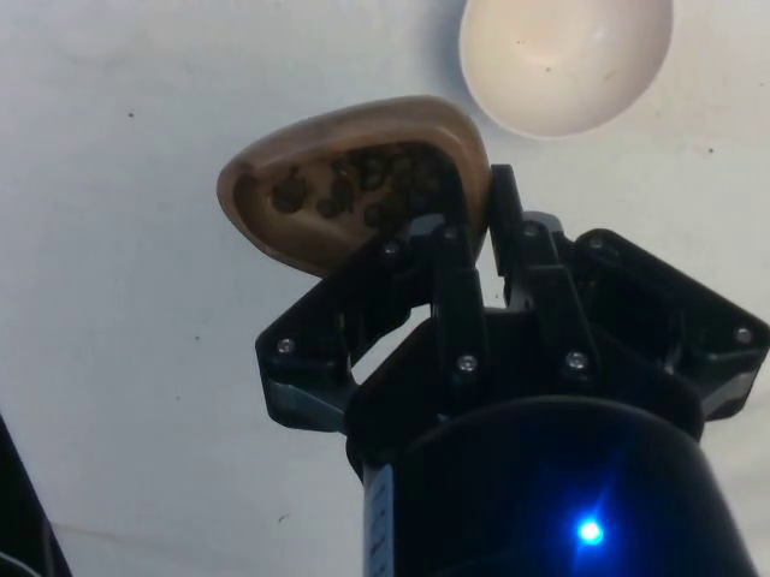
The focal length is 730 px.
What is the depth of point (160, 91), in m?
0.486
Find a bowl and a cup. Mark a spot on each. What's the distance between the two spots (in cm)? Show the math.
Bowl: pixel (566, 61), depth ≈ 46.4 cm
Cup: pixel (349, 182), depth ≈ 21.1 cm
Offset in the image plane ≈ 17.0 cm
Depth offset = 46.4 - 21.1 = 25.3 cm
Straight-line distance = sqrt(offset in the image plane^2 + depth offset^2) = sqrt(17.0^2 + 25.3^2) = 30.5 cm
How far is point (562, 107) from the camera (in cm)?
45.9
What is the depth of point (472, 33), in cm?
42.2
